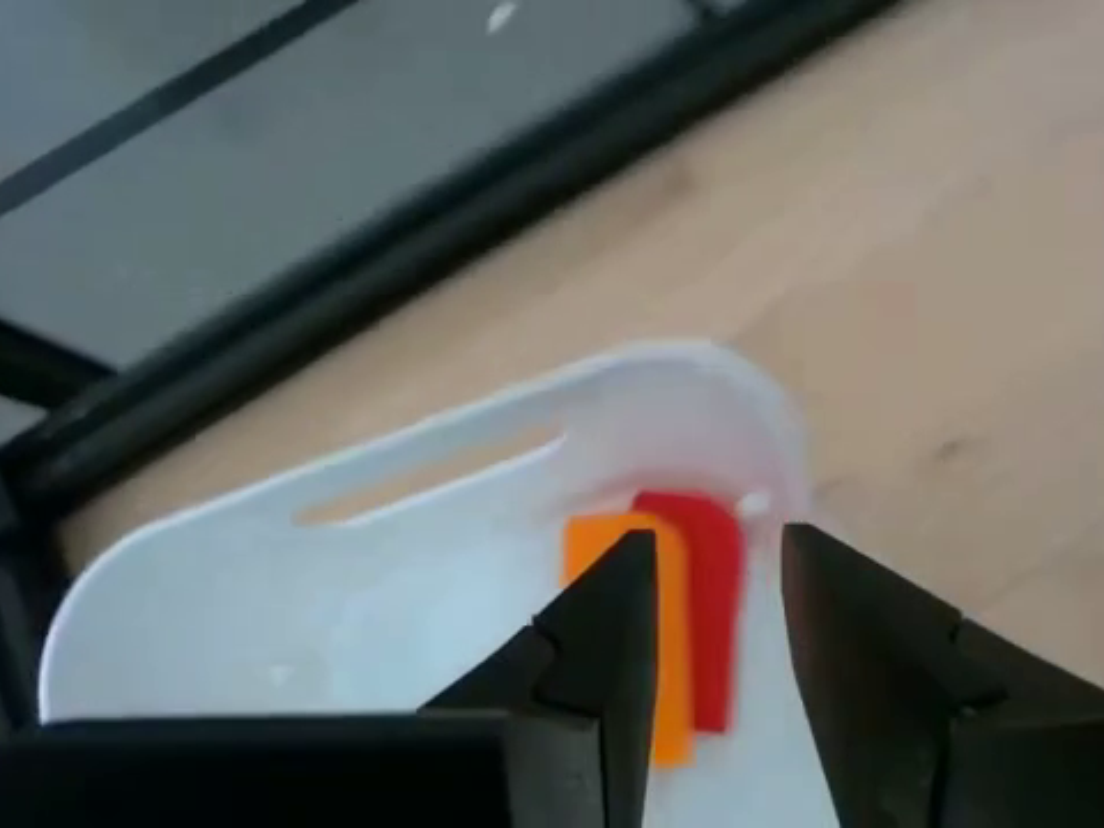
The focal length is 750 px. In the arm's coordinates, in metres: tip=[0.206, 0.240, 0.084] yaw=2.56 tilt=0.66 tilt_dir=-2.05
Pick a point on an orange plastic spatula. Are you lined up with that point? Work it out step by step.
Orange plastic spatula: at (594, 530)
Spot straight below the gripper: (711, 595)
Error right in the picture ≈ -0.030 m
Error up in the picture ≈ 0.016 m
Picture right, in the arm's axes = (cos(yaw), sin(yaw)) = (cos(2.56), sin(2.56)) = (-0.836, 0.549)
Picture up, in the arm's axes = (-sin(yaw), cos(yaw)) = (-0.549, -0.836)
Move = error right × picture right + error up × picture up = -0.030 × (-0.836, 0.549) + 0.016 × (-0.549, -0.836) = (0.016, -0.030) m
Goal = tip + move = (0.206, 0.240) + (0.016, -0.030) = (0.222, 0.210) m
Length of the move = √(0.016² + (-0.030)²) = 0.034 m
Lined up (within 0.02 m)? 0.034 ≥ 0.02, so no
